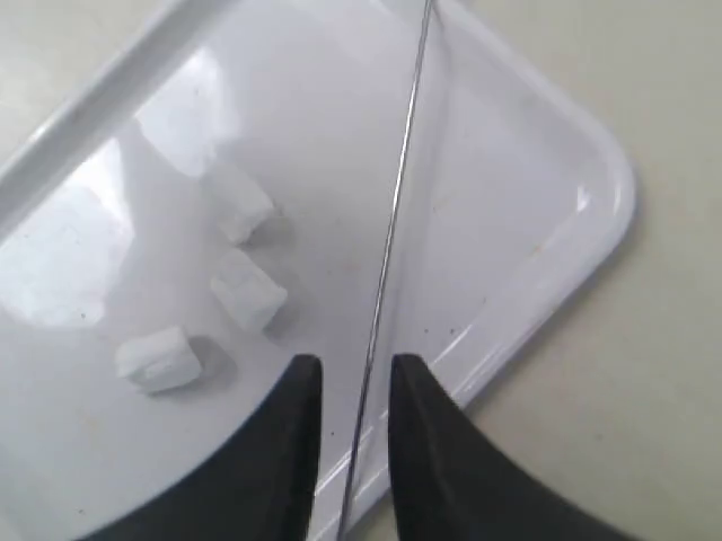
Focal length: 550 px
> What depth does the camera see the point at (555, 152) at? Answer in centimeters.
21.1
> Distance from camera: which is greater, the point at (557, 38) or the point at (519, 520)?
point at (557, 38)
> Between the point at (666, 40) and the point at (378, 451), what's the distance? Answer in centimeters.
19.2
